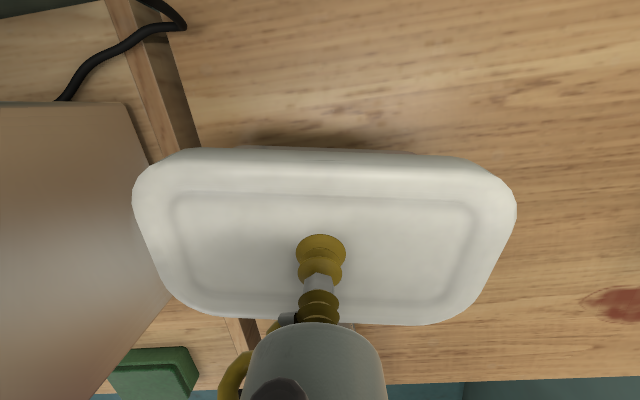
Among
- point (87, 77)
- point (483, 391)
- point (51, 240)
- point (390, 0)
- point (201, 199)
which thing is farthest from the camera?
point (483, 391)

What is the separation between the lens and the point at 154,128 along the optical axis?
8.36 inches

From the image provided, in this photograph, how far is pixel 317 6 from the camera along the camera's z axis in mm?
174

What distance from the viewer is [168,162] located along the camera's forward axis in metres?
0.094

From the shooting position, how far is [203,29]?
0.182 metres

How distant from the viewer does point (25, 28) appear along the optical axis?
18.7 cm

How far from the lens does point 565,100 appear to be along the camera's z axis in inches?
7.51

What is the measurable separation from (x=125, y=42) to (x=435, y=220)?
0.810 feet

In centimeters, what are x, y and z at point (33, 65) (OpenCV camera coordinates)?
(-23.7, -11.1, 19.7)

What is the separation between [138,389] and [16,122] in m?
0.348

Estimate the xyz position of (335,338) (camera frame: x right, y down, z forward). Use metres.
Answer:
(0.004, 0.036, 0.062)

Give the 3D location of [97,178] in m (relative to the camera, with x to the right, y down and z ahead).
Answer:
(-0.156, -0.015, 0.166)

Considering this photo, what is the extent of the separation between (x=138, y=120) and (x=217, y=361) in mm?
319

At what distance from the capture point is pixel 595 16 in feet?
0.557

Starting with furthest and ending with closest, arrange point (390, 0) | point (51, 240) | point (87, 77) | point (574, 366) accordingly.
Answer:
1. point (574, 366)
2. point (87, 77)
3. point (390, 0)
4. point (51, 240)

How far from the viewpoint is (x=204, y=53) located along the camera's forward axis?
0.618ft

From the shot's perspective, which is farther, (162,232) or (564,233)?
(564,233)

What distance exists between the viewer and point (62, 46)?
191mm

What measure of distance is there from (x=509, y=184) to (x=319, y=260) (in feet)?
0.702

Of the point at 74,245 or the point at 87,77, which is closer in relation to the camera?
the point at 74,245

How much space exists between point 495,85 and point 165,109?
0.899 feet

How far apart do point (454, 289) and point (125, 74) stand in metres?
0.285

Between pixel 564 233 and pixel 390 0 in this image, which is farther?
pixel 564 233
